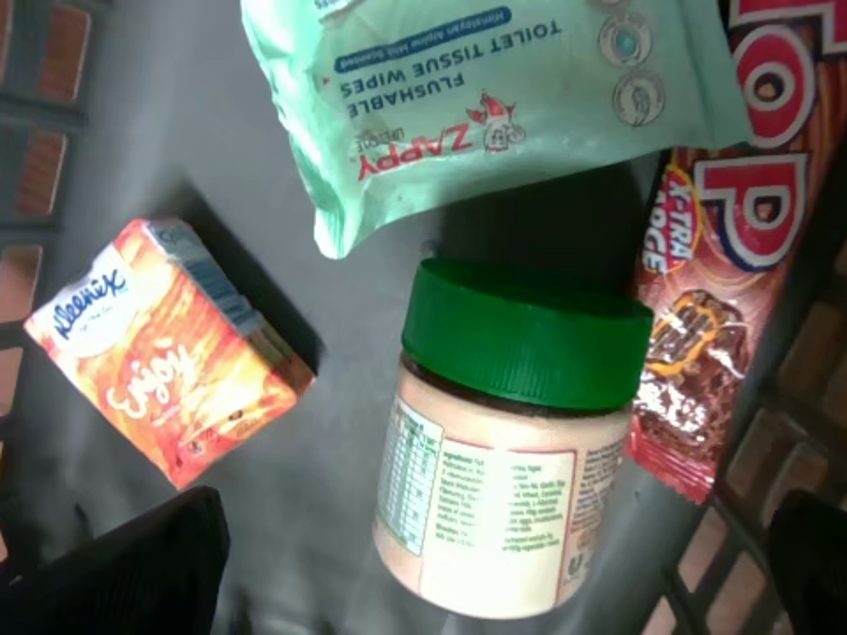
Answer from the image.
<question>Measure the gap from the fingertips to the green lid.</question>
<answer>4.5 centimetres from the fingertips.</answer>
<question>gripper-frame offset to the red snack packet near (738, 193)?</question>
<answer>It's 7.1 centimetres to the right, 3.3 centimetres up and 9.2 centimetres forward in the gripper's frame.</answer>
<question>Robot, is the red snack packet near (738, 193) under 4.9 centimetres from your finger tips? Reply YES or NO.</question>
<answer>NO</answer>
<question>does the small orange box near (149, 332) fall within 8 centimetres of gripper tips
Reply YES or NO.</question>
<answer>NO</answer>
